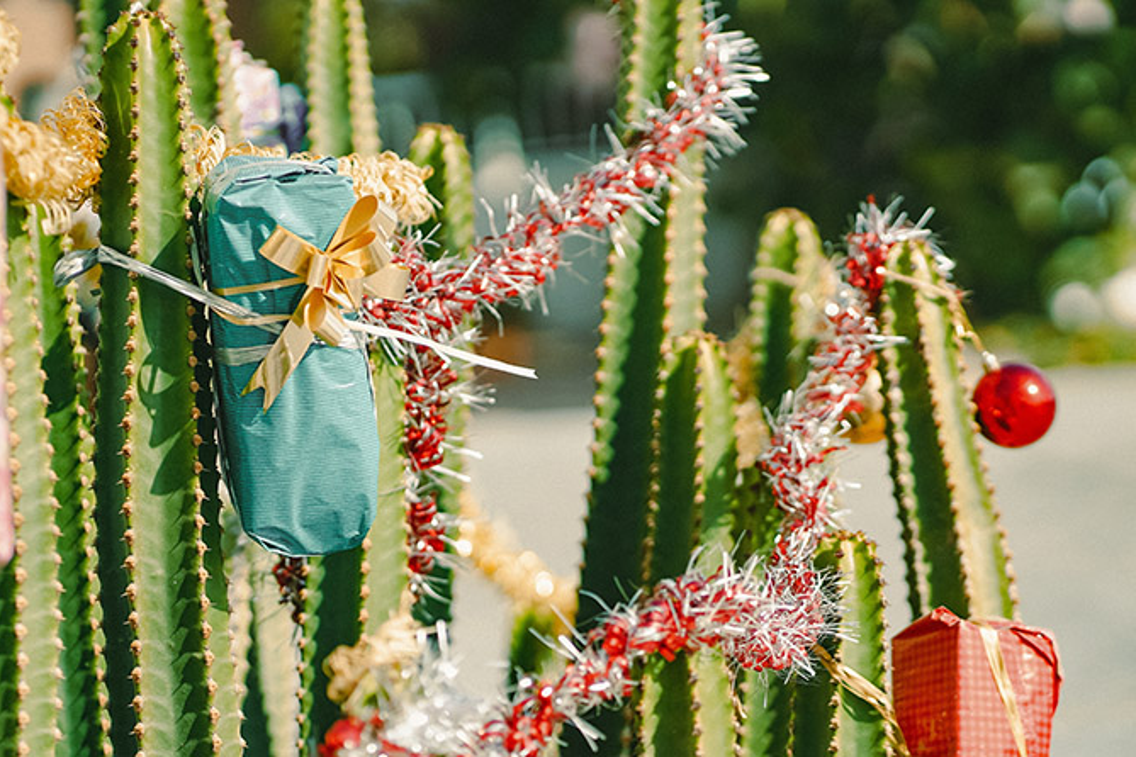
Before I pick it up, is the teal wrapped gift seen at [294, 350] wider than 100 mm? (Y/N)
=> N.
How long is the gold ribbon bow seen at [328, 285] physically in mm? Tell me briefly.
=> close to 116 mm
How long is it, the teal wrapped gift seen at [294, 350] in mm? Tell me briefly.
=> Somewhere around 198 mm.
